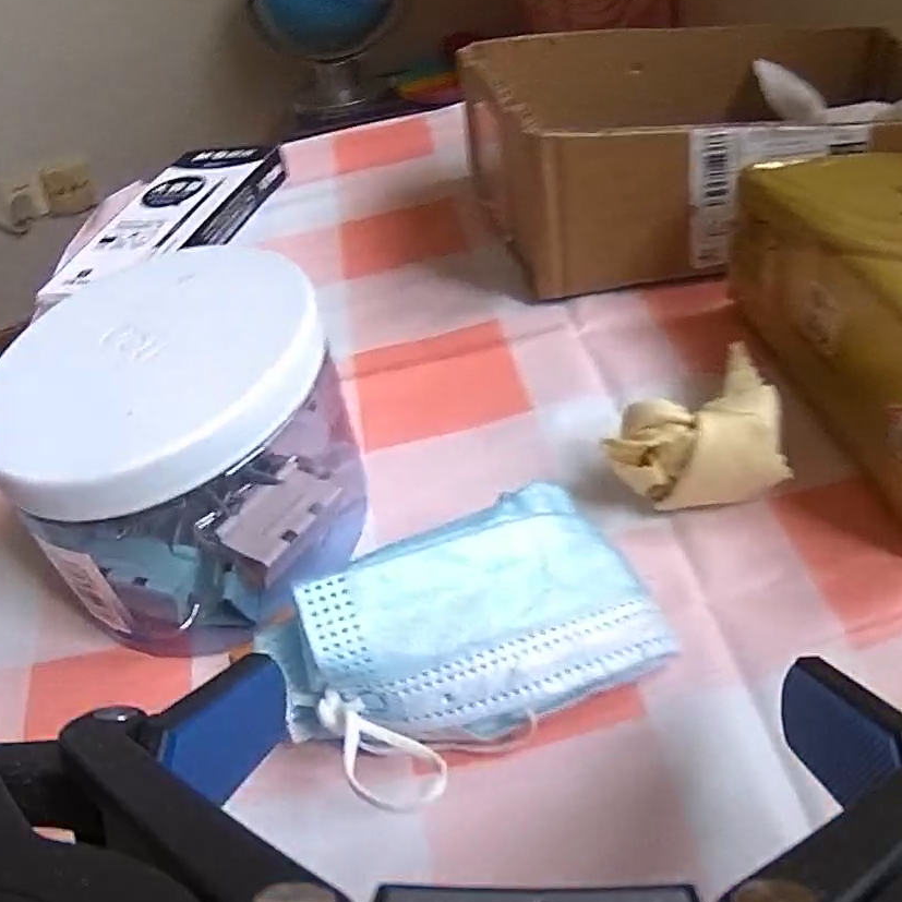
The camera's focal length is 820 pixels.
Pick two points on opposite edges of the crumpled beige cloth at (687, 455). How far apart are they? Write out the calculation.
Physical size ≈ 5.0 cm
Edge pixels: (630, 490), (781, 400)
Size in pixels = √((781 − 630)² + (490 − 400)²) = 176 px
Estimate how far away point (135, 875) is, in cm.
6.1
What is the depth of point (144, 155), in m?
1.162
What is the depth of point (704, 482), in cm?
21.6
